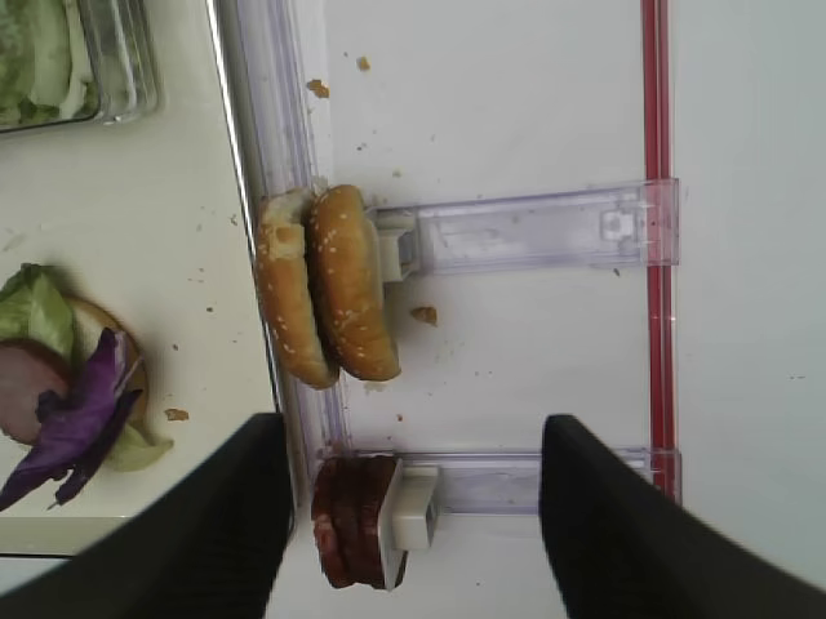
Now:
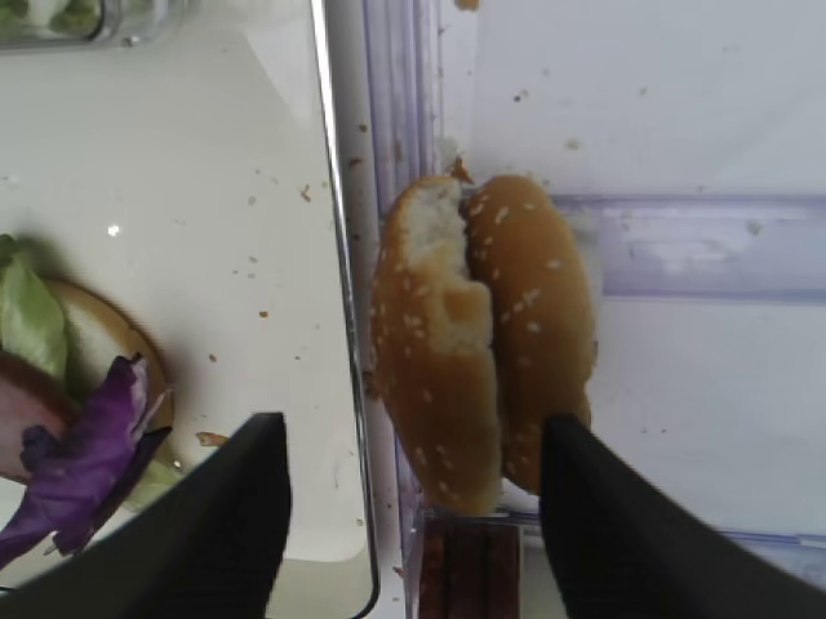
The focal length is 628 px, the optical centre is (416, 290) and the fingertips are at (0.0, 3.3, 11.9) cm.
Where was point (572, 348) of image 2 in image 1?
[355, 260]
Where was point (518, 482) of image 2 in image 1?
[348, 368]
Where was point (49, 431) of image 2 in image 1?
[57, 393]
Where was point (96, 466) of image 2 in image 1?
[88, 414]
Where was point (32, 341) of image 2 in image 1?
[49, 329]
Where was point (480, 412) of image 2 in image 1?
[297, 291]
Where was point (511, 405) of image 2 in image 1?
[327, 301]
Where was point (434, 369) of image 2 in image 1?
[272, 270]
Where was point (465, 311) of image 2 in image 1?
[288, 237]
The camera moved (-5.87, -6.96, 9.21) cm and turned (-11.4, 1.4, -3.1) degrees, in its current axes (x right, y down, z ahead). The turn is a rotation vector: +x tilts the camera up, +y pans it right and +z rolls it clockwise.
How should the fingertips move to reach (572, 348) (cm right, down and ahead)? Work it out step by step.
In image 1: (355, 260)
Lens distortion: small
Without the rotation = (355, 260) rotated by (11.4, -1.4, 3.1) degrees = (343, 128)
Shift in x = 343 − 572 = -229 px
Pixels from centre = 343 − 416 = -73 px
Depth = (focal length × move right − pixels from centre × move ahead) ÷ shift = (628 × (-5.87) − (-73) × 9.21) ÷ (-229) = (-3686.36 − (-672.33)) ÷ (-229) = -3014.03 ÷ (-229) = 13.2 cm
Right of the camera = (x − centre x) × depth ÷ focal length = (572 − 416) × 13.2 ÷ 628 = 3.3 cm
Down from the camera = (y − centre y) × depth ÷ focal length = (348 − 290) × 13.2 ÷ 628 = 1.2 cm
Offset = (right, down, depth) − fingertips = (3.3, 1.2, 13.2) − (0.0, 3.3, 11.9) = (3.3, -2.1, 1.3) cm
Would closing now pinch that exact spot? no
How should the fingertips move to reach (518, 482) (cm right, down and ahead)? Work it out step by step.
In image 1: (348, 368)
Lens distortion: small
Without the rotation = (348, 368) rotated by (11.4, -1.4, 3.1) degrees = (332, 238)
Shift in y = 238 − 482 = -244 px
Pixels from centre = 238 − 290 = -52 px
Depth = (focal length × move down − pixels from centre × move ahead) ÷ shift = (628 × (-6.96) − (-52) × 9.21) ÷ (-244) = (-4370.88 − (-478.92)) ÷ (-244) = -3891.96 ÷ (-244) = 16.0 cm
Right of the camera = (x − centre x) × depth ÷ focal length = (518 − 416) × 16.0 ÷ 628 = 2.6 cm
Down from the camera = (y − centre y) × depth ÷ focal length = (482 − 290) × 16.0 ÷ 628 = 4.9 cm
Offset = (right, down, depth) − fingertips = (2.6, 4.9, 16.0) − (0.0, 3.3, 11.9) = (2.6, 1.6, 4.1) cm
Would closing now pinch that exact spot? no
